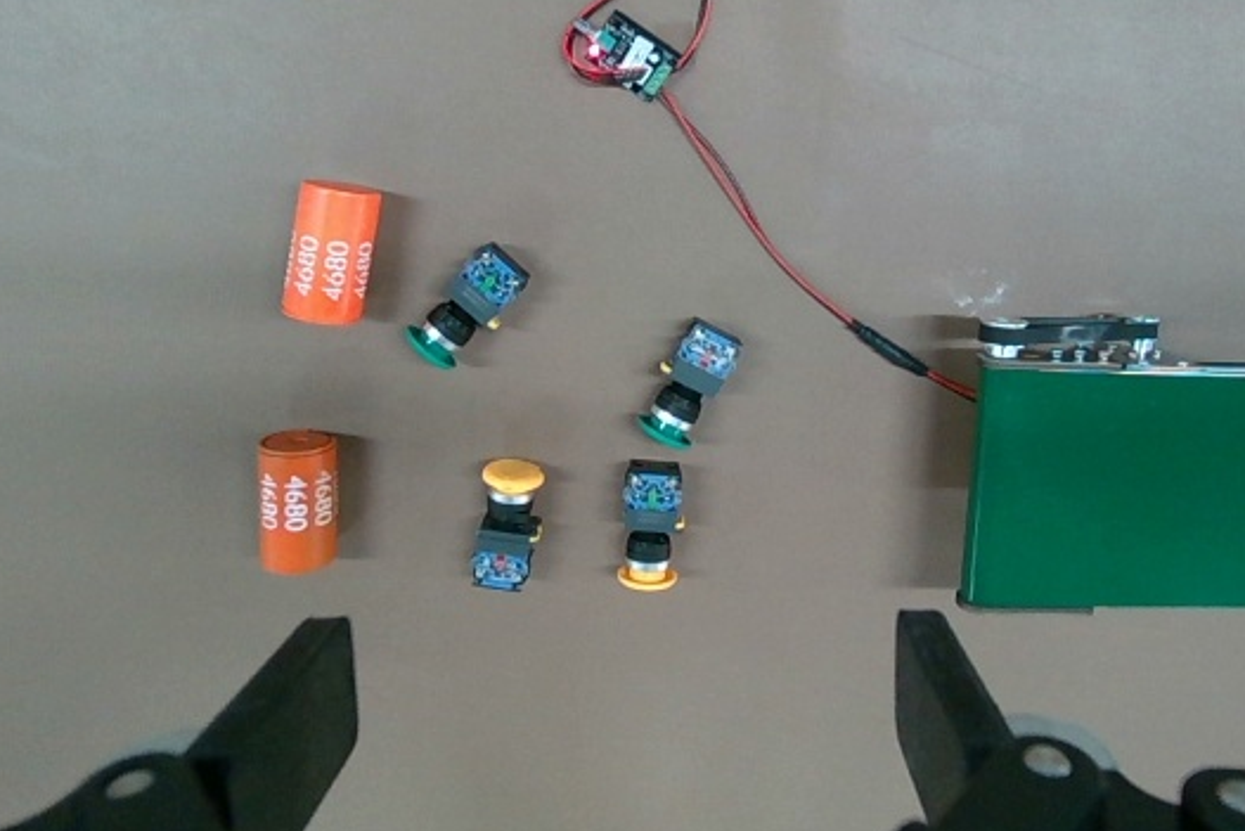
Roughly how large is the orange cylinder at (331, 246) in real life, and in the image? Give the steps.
True size: about 8.4 cm
Endpoints: (319, 324), (342, 183)
Size in pixels = sqrt((342 - 319)^2 + (324 - 183)^2) = 143 px
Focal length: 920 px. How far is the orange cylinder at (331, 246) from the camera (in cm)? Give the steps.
Distance = focal length * true size / size in pixels = 920 * 8.4 / 143 = 54.0 cm
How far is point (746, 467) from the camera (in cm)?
61.1
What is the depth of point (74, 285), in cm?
57.1
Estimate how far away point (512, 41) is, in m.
0.560
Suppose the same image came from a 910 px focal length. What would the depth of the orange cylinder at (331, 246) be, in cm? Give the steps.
Distance = focal length * true size / size in pixels = 910 * 8.4 / 143 = 53.5 cm
